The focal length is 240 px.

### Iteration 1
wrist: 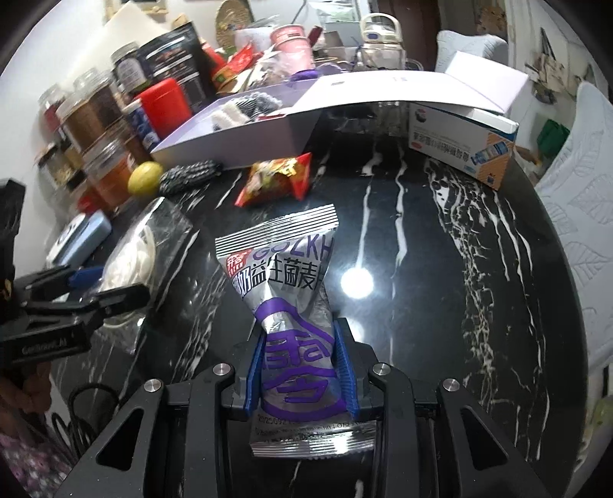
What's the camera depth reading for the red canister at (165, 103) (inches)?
11.5

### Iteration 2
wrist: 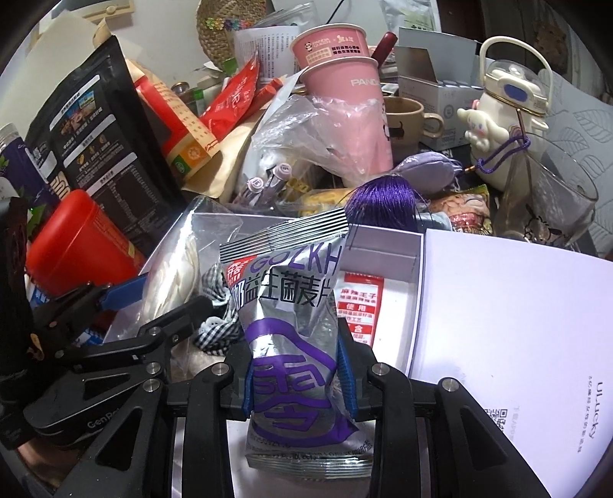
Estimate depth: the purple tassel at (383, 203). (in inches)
5.7
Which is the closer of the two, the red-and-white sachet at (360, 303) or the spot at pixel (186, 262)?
spot at pixel (186, 262)

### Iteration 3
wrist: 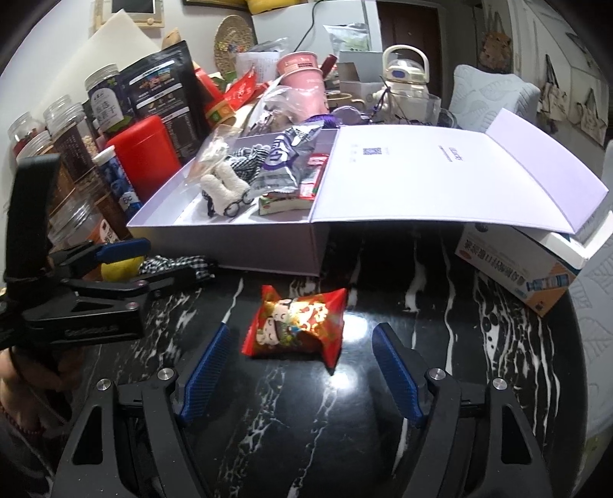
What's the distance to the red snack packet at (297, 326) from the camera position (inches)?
5.6
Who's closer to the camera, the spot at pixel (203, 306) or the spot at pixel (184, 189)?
spot at pixel (203, 306)
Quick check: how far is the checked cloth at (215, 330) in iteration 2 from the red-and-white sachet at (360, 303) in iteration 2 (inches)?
4.2

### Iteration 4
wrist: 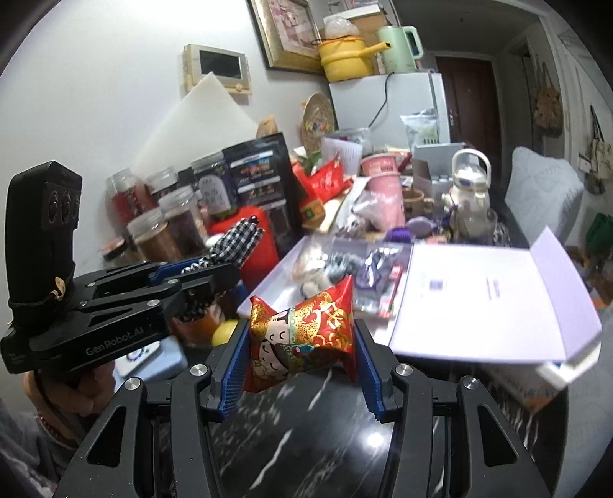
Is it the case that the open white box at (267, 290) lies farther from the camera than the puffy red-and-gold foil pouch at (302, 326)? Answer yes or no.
yes
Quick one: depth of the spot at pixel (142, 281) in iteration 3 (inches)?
4.7

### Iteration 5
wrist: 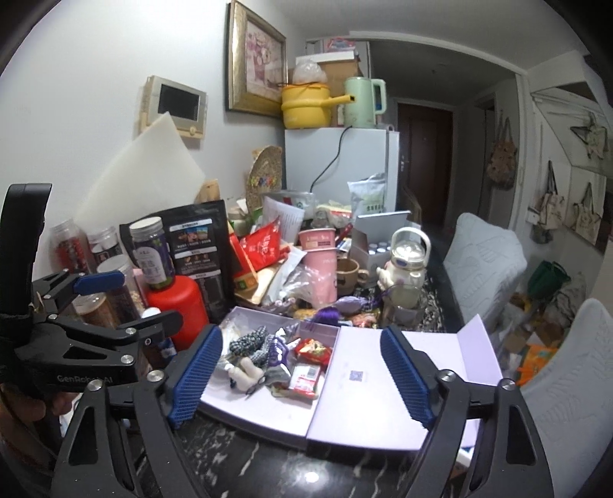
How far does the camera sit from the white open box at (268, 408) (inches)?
12.6
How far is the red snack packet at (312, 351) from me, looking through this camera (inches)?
14.9
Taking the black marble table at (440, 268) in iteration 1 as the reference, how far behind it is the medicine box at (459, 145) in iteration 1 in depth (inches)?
1.4
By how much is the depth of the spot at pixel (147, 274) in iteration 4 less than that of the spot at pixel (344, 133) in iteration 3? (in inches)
4.7
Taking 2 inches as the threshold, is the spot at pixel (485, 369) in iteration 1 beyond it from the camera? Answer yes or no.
yes
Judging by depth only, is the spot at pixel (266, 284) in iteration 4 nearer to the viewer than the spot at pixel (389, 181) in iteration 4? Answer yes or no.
yes
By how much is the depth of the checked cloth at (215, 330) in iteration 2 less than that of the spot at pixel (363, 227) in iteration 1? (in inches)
1.7
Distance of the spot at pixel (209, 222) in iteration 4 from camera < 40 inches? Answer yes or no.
yes
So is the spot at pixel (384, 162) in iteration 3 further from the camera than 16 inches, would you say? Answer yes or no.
no
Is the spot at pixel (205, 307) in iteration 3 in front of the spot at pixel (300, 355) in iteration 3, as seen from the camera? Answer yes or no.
no
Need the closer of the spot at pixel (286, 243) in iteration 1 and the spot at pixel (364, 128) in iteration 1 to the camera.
spot at pixel (286, 243) in iteration 1
